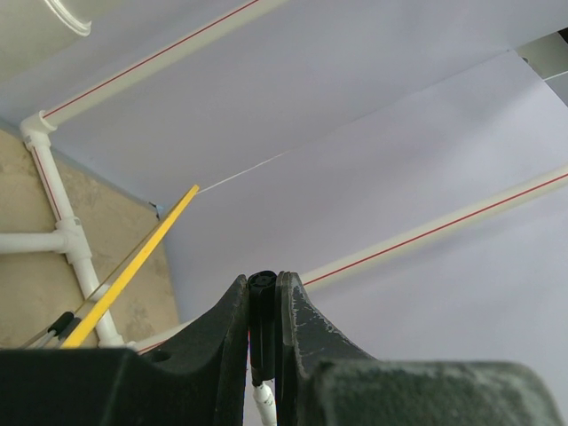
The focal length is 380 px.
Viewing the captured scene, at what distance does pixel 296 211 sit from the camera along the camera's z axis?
34.60 inches

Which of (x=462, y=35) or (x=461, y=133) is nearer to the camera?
(x=462, y=35)

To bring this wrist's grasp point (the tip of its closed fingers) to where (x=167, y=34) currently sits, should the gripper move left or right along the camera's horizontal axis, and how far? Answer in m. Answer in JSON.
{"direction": "left", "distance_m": 0.165}

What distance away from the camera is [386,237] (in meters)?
0.797

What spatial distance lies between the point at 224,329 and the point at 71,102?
1.986ft

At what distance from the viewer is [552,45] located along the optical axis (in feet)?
6.900

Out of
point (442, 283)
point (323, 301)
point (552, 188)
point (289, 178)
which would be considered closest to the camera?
point (552, 188)

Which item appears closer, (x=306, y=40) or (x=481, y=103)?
(x=306, y=40)

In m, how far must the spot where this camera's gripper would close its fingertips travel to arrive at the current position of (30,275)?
0.483

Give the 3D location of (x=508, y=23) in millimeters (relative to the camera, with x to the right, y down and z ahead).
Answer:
(462, -389, 770)

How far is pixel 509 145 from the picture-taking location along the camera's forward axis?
78.2 cm

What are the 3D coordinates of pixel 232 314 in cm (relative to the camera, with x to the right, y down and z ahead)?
(-1.3, 2.6, 9.7)

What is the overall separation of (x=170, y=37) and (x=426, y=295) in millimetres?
635

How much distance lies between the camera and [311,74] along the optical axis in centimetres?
72.2

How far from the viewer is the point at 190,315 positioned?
87.2 centimetres

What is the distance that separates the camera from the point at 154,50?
1.872 ft

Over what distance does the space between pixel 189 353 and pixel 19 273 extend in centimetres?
52.4

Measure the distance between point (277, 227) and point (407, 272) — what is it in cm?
30.2

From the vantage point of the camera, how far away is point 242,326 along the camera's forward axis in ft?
0.296

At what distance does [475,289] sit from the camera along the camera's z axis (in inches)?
28.06

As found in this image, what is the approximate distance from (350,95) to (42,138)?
58.0 cm

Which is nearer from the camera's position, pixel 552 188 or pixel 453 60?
pixel 552 188

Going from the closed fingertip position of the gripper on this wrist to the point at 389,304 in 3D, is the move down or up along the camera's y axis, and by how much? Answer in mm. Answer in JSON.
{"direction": "down", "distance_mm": 157}

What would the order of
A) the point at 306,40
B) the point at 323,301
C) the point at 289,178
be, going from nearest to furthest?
the point at 306,40
the point at 323,301
the point at 289,178

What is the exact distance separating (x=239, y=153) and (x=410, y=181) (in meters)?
0.386

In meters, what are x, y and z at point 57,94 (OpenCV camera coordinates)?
(-0.348, -0.182, 0.587)

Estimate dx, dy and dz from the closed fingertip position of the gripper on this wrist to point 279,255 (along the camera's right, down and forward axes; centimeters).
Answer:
(-0.5, 6.9, 70.8)
